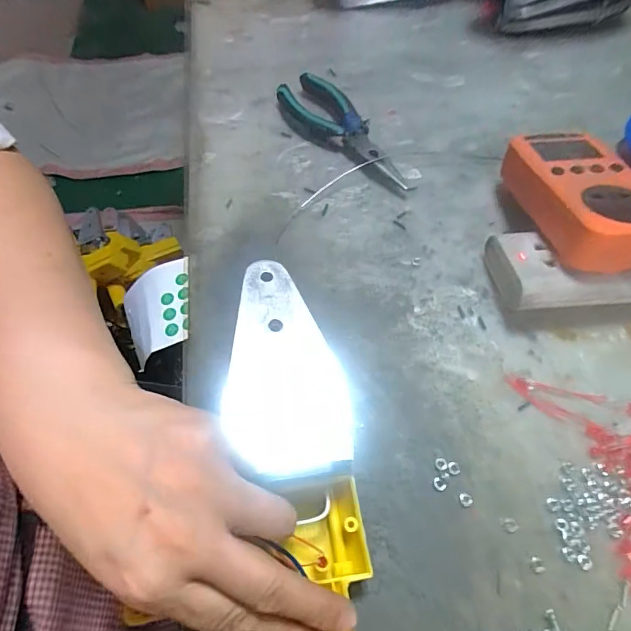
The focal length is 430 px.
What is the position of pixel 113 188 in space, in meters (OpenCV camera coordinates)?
(-0.640, -0.401, 1.356)

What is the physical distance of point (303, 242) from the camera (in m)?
0.337

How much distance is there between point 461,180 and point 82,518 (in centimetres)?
35.6

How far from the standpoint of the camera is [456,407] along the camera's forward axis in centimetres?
27.2

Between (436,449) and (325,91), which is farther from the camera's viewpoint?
(325,91)

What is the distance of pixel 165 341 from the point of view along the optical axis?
0.985 feet

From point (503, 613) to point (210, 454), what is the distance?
0.574 ft

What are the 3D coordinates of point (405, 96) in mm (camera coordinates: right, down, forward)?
(89, -218, 426)

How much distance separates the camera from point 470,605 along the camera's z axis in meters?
0.222

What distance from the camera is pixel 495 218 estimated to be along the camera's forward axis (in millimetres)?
345

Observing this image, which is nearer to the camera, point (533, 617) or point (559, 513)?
point (533, 617)

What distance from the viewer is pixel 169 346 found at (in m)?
0.297

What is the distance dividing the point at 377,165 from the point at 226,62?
0.214 meters

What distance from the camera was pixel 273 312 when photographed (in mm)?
269

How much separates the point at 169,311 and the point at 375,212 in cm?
17.9

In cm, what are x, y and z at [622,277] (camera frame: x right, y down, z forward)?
(19.9, -2.5, 27.7)

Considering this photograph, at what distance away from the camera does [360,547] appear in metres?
0.217

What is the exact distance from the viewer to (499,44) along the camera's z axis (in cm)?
46.5

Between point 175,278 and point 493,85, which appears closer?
point 175,278

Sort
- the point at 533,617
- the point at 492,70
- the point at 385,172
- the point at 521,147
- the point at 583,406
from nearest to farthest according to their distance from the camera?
the point at 533,617, the point at 583,406, the point at 521,147, the point at 385,172, the point at 492,70

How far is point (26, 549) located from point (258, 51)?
0.492 m

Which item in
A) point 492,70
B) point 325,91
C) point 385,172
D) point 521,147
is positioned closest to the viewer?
point 521,147

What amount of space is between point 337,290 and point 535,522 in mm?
187
